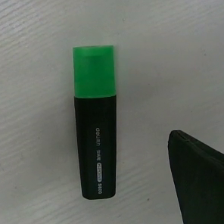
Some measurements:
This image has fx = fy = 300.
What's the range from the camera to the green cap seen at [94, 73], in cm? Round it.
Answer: 19
